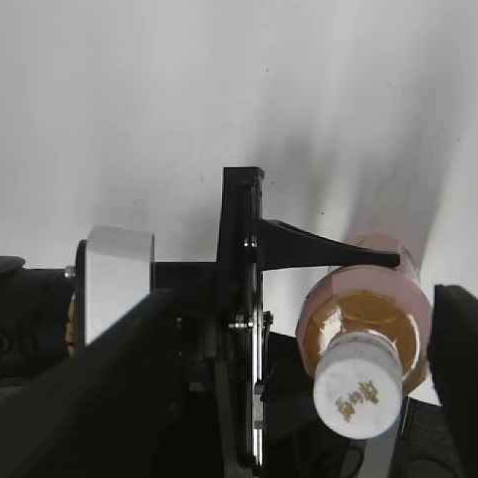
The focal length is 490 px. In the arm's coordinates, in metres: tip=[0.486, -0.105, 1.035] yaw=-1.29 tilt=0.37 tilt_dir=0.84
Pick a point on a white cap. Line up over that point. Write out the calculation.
White cap: at (358, 373)
Spot straight below the gripper: (353, 243)
Gap right in the picture ≈ 0.010 m
Gap up in the picture ≈ -0.030 m
Picture right, in the arm's axes = (cos(yaw), sin(yaw)) = (cos(-1.29), sin(-1.29)) = (0.277, -0.961)
Picture up, in the arm's axes = (-sin(yaw), cos(yaw)) = (0.961, 0.277)
Move = gap right × picture right + gap up × picture up = 0.010 × (0.277, -0.961) + (-0.030) × (0.961, 0.277) = (-0.026, -0.018) m
Goal = tip + move = (0.486, -0.105) + (-0.026, -0.018) = (0.460, -0.123) m
Distance to move = √((-0.026)² + (-0.018)²) = 0.032 m
Lined up to begin with (within 0.02 m)? 0.032 ≥ 0.02, so no
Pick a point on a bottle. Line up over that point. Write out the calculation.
Bottle: at (362, 331)
Spot straight below the gripper: (353, 243)
Gap right in the picture ≈ 0.009 m
Gap up in the picture ≈ -0.023 m
Picture right, in the arm's axes = (cos(yaw), sin(yaw)) = (cos(-1.29), sin(-1.29)) = (0.277, -0.961)
Picture up, in the arm's axes = (-sin(yaw), cos(yaw)) = (0.961, 0.277)
Move = gap right × picture right + gap up × picture up = 0.009 × (0.277, -0.961) + (-0.023) × (0.961, 0.277) = (-0.020, -0.015) m
Goal = tip + move = (0.486, -0.105) + (-0.020, -0.015) = (0.466, -0.120) m
Distance to move = √((-0.020)² + (-0.015)²) = 0.025 m
Lined up to begin with (within 0.02 m)? 0.025 ≥ 0.02, so no
